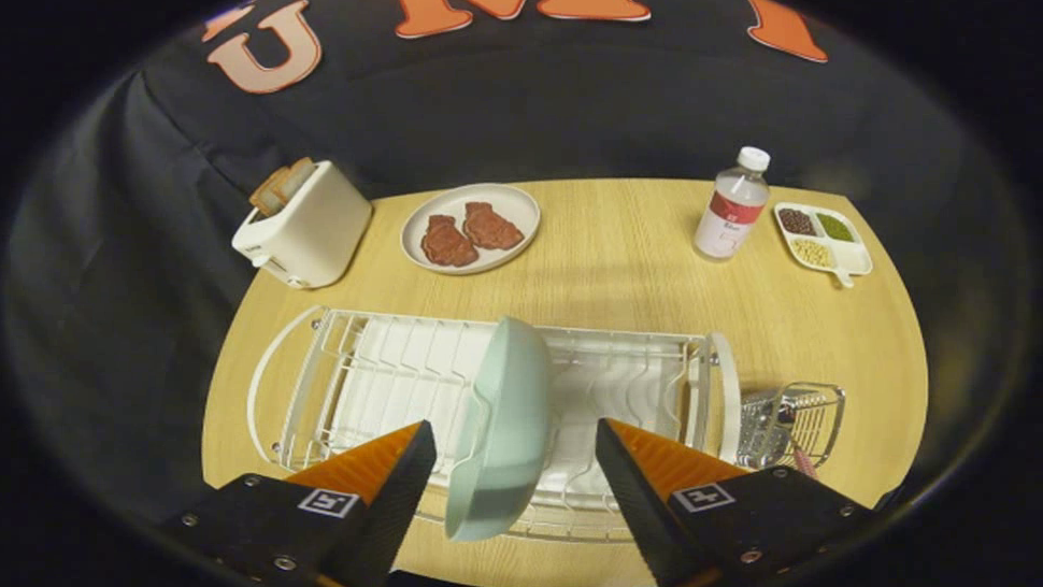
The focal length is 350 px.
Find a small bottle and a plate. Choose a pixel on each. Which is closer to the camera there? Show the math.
Small bottle: at (738, 201), depth ≈ 27.3 cm
Plate: at (514, 204), depth ≈ 48.6 cm
Depths: 27.3 < 48.6
Answer: small bottle
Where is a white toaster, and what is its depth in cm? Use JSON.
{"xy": [299, 242], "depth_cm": 41.1}
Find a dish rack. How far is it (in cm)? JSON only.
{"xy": [389, 366], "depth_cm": 39.9}
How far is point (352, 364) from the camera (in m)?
0.410
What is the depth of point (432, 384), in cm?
37.7
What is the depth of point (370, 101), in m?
0.482
